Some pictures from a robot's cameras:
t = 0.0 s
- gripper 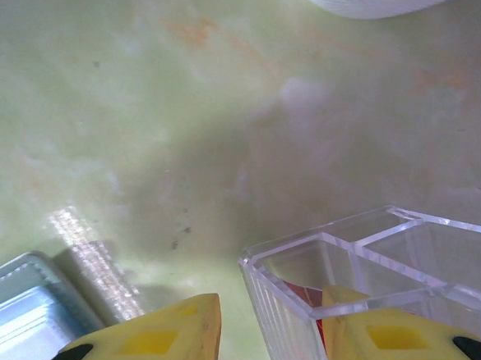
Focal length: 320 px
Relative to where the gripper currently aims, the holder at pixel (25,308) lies 83 mm left and 12 mm down.
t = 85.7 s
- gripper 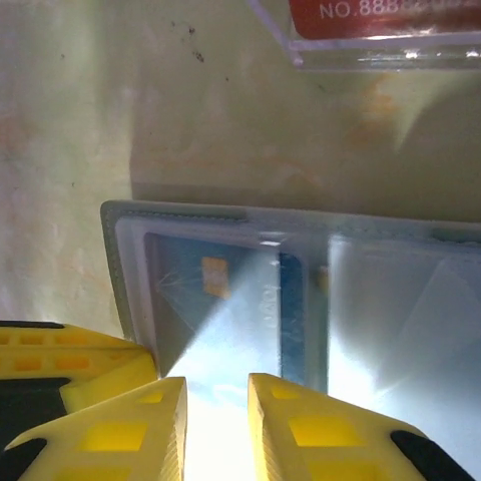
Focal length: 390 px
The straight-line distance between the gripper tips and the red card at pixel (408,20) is 85 mm.
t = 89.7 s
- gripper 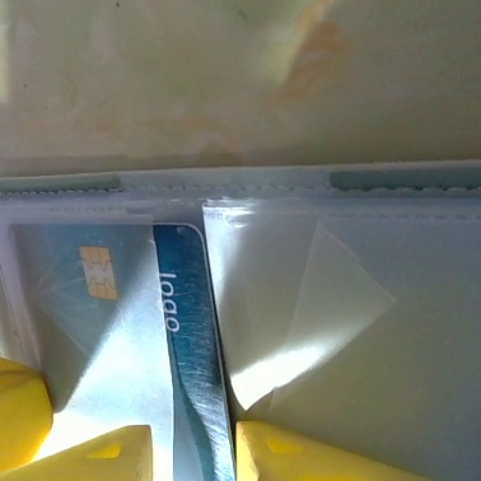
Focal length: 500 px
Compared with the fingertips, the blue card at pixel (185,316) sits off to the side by 2 mm left.
